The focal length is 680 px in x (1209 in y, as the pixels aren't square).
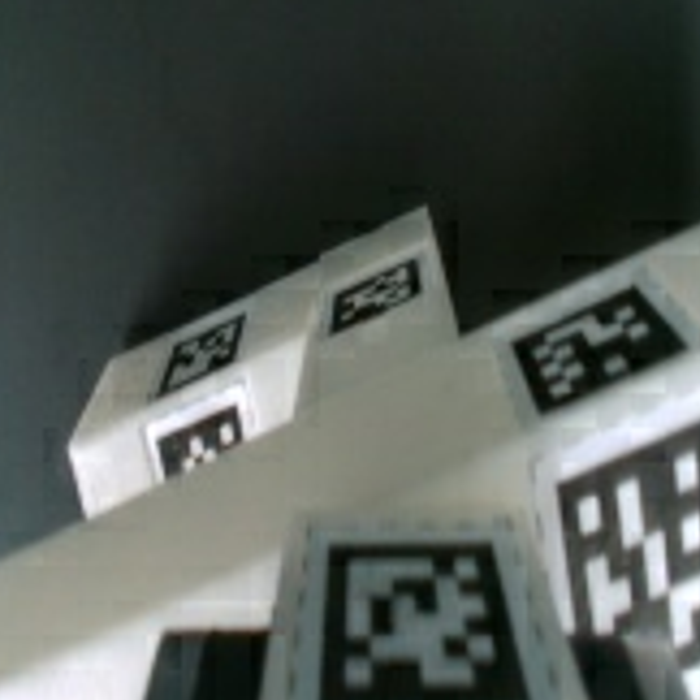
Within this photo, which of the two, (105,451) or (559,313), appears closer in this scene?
(559,313)

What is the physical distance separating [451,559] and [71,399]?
0.150m

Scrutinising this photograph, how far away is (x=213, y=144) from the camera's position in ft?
0.601

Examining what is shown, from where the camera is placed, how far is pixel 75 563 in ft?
0.358

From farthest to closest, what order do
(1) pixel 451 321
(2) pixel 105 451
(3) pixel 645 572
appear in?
(2) pixel 105 451, (1) pixel 451 321, (3) pixel 645 572

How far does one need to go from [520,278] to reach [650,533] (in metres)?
0.099

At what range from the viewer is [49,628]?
0.331ft

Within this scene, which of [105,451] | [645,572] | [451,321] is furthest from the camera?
[105,451]

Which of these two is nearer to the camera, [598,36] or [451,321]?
[451,321]

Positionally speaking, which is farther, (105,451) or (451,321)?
(105,451)

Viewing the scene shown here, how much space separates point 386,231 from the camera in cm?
18.2

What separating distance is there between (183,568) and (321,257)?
0.100 meters

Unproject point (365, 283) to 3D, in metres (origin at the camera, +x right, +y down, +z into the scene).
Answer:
(0.004, -0.009, 0.161)

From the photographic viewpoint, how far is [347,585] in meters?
0.074

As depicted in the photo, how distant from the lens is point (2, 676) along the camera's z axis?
0.097 m

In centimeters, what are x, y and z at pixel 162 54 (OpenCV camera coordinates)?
(-4.9, -4.4, 18.0)

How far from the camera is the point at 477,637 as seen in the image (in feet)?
0.221

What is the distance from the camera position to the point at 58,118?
0.601 feet

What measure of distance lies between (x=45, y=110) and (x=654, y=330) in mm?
155

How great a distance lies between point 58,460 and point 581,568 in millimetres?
157

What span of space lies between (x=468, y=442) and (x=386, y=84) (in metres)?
0.096

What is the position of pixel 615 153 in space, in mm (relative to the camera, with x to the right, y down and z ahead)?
(71, -30, 181)

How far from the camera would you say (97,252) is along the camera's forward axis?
189mm
